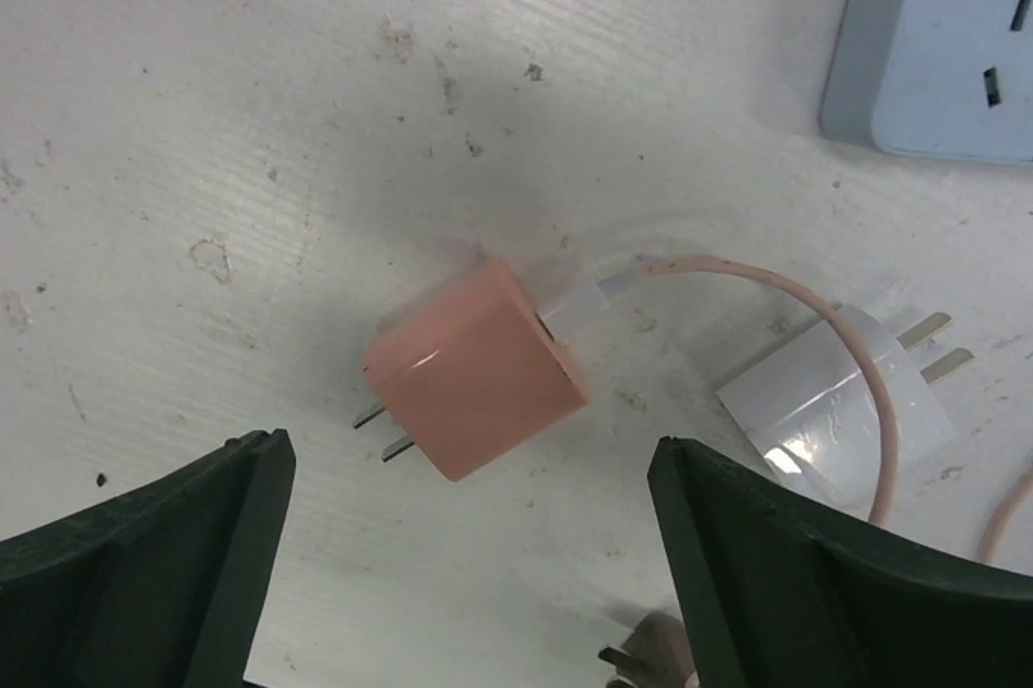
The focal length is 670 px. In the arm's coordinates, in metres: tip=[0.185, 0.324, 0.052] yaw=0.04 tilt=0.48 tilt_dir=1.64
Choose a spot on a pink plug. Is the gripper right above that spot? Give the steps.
Pink plug: at (475, 366)
Where the gripper would land: (471, 414)
Offset right in the image: about 0.001 m
Offset up in the image: about 0.013 m
Image right, in the arm's axes = (cos(yaw), sin(yaw)) = (cos(0.04), sin(0.04)) = (0.999, 0.040)
Image up, in the arm's axes = (-sin(yaw), cos(yaw)) = (-0.040, 0.999)
Move = offset right * image right + offset up * image up = 0.001 * (0.999, 0.040) + 0.013 * (-0.040, 0.999) = (0.000, 0.013) m
New position = tip + move = (0.185, 0.324) + (0.000, 0.013) = (0.185, 0.337) m
Length of the move = sqrt(0.000^2 + 0.013^2) = 0.013 m
Lined up (within 0.02 m)? 0.013 < 0.02, so yes
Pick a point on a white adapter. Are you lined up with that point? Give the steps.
White adapter: at (818, 412)
Where the gripper would land: (471, 414)
Offset right in the image: about 0.086 m
Offset up in the image: about 0.001 m
Image right, in the arm's axes = (cos(yaw), sin(yaw)) = (cos(0.04), sin(0.04)) = (0.999, 0.040)
Image up, in the arm's axes = (-sin(yaw), cos(yaw)) = (-0.040, 0.999)
Move = offset right * image right + offset up * image up = 0.086 * (0.999, 0.040) + 0.001 * (-0.040, 0.999) = (0.086, 0.004) m
New position = tip + move = (0.185, 0.324) + (0.086, 0.004) = (0.271, 0.328) m
Length of the move = sqrt(0.086^2 + 0.004^2) = 0.086 m
Lined up (within 0.02 m)? 0.086 >= 0.02, so no
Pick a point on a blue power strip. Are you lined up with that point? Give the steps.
Blue power strip: at (986, 77)
Where the gripper would land: (471, 414)
Offset right in the image: about 0.104 m
Offset up in the image: about 0.078 m
Image right, in the arm's axes = (cos(yaw), sin(yaw)) = (cos(0.04), sin(0.04)) = (0.999, 0.040)
Image up, in the arm's axes = (-sin(yaw), cos(yaw)) = (-0.040, 0.999)
Move = offset right * image right + offset up * image up = 0.104 * (0.999, 0.040) + 0.078 * (-0.040, 0.999) = (0.101, 0.082) m
New position = tip + move = (0.185, 0.324) + (0.101, 0.082) = (0.286, 0.406) m
Length of the move = sqrt(0.101^2 + 0.082^2) = 0.130 m
Lined up (within 0.02 m)? 0.130 >= 0.02, so no
